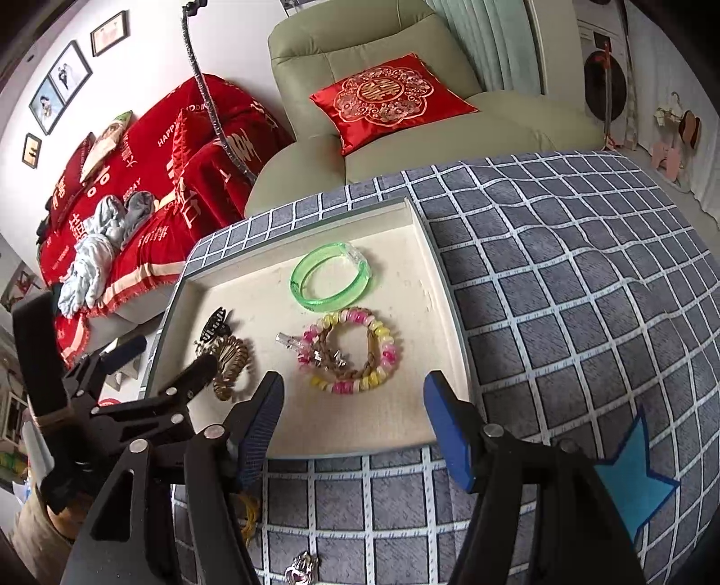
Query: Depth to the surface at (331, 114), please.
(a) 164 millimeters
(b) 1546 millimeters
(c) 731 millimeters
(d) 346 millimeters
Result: c
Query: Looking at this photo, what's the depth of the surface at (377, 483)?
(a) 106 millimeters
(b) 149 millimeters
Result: b
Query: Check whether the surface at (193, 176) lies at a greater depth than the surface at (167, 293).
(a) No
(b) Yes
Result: a
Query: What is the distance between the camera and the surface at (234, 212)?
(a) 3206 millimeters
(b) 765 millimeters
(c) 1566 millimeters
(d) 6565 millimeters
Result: b
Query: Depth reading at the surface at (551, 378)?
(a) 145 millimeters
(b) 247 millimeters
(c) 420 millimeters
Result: a
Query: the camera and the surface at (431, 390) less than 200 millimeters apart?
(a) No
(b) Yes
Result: b
